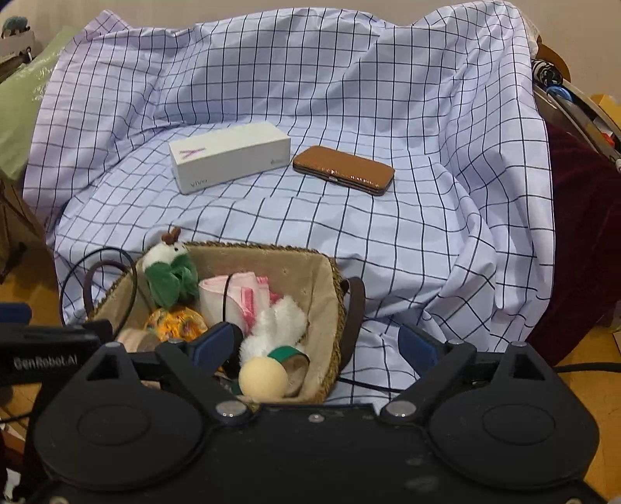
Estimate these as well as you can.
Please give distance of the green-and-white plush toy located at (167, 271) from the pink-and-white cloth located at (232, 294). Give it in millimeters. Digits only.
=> 72
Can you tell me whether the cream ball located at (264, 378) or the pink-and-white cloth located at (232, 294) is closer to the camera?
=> cream ball
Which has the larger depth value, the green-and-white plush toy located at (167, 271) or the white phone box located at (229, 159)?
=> white phone box
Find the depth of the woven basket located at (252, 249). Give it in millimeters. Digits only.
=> 315
